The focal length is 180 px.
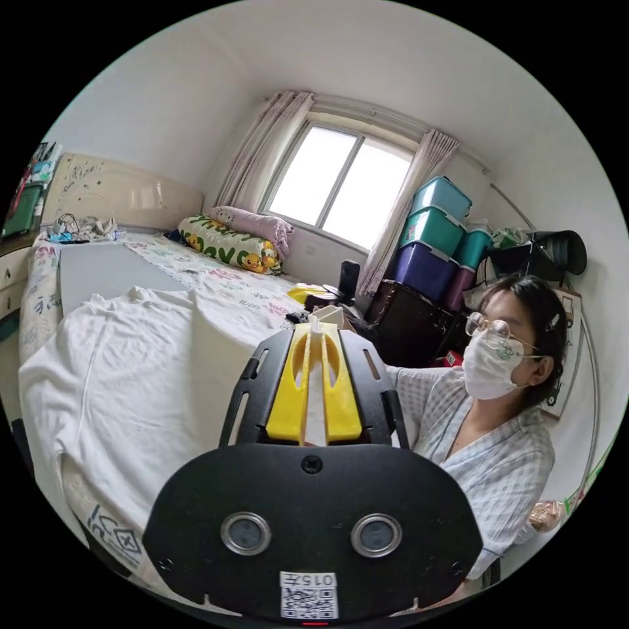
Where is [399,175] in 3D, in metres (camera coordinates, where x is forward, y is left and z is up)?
(2.229, -1.324, 2.320)

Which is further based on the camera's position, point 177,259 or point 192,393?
point 177,259

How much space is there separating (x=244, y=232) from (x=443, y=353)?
259.7 centimetres

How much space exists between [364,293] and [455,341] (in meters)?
1.246

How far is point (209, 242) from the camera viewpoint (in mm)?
1770

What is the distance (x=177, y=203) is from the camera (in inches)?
77.61

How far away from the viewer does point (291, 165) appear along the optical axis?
8.029 feet

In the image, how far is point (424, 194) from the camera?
5.368 ft

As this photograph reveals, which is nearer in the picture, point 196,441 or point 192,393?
point 196,441

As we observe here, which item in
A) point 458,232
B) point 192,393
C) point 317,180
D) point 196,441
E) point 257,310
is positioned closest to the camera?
point 196,441

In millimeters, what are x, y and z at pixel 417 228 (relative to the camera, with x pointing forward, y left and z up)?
(1691, -1095, 1003)

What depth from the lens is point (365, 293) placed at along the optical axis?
2.342 metres

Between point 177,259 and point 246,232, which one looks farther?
point 246,232

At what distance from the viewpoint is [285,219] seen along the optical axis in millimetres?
2575

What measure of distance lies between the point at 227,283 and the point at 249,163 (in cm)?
244.6

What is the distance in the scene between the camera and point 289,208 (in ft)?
8.721

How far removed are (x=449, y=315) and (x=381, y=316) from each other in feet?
2.402

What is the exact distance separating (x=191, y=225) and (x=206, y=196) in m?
1.146

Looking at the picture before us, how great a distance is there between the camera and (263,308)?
1008 millimetres

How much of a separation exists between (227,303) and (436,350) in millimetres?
1937

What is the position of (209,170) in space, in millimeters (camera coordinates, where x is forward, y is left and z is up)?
(2125, 1785, 2499)

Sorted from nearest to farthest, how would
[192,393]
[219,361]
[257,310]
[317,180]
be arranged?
[192,393] → [219,361] → [257,310] → [317,180]

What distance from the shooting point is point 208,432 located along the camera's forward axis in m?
0.276
